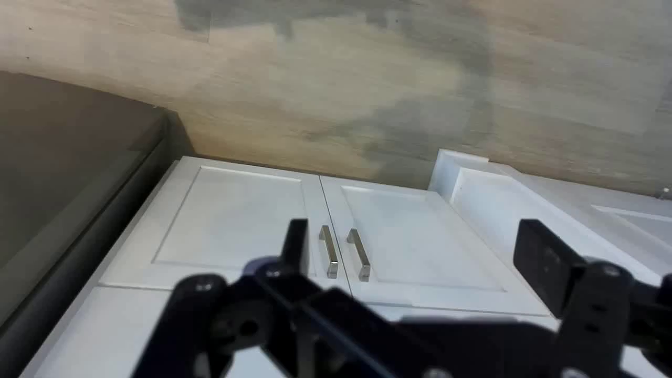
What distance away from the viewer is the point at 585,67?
124.6cm

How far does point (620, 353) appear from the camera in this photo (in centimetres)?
7.8

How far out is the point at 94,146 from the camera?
770mm

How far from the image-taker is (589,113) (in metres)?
1.32

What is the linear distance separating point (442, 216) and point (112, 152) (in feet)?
2.67

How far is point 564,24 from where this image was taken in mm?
1179

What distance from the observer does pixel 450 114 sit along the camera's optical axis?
1.25 m

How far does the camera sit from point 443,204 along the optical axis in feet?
3.83

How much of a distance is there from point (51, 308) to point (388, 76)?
3.249 ft

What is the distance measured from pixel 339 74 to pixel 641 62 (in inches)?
39.44

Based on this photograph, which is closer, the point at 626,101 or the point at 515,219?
the point at 515,219

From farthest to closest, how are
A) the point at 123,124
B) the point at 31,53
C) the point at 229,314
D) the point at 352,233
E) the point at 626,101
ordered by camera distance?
the point at 626,101 > the point at 31,53 > the point at 123,124 > the point at 352,233 > the point at 229,314

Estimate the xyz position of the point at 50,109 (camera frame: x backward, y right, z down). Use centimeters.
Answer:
(-89.0, -66.6, -18.7)

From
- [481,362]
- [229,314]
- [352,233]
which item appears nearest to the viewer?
[481,362]

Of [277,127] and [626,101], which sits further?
[626,101]

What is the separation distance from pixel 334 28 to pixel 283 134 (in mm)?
348

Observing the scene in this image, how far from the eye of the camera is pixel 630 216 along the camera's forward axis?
1096 millimetres

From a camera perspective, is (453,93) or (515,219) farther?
(453,93)

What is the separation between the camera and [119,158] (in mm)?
766

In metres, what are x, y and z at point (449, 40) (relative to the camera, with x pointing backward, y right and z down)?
(-1.154, 0.331, -0.449)

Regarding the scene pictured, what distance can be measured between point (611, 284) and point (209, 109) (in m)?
1.16

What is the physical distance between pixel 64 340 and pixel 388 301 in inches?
17.83

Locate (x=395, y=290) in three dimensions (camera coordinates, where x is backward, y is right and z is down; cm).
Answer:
(-68.9, 10.1, 17.8)
